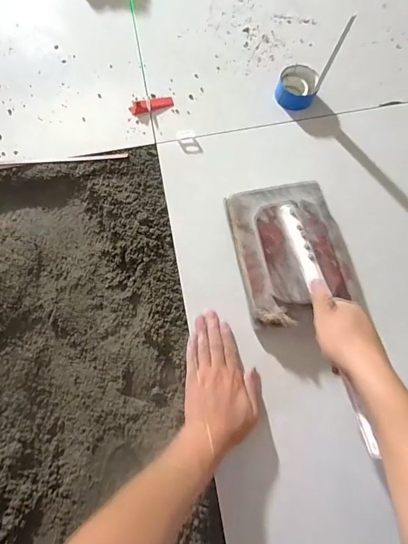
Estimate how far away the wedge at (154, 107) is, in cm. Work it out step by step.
Opposite edges: (129, 110), (172, 99)
True span ≈ 8.8 cm
Span in the image = sqrt((172 - 129)^2 + (110 - 99)^2) = 44 px
Focal length ≈ 350 px
Distance = focal length * true span / span in the image = 350 * 8.8 / 44 = 70.0 cm
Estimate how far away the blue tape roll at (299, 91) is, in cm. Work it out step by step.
Opposite edges: (296, 64), (296, 111)
True span ≈ 9.1 cm
Span in the image = 111 - 64 = 47 px
Distance = focal length * true span / span in the image = 350 * 9.1 / 47 = 67.8 cm
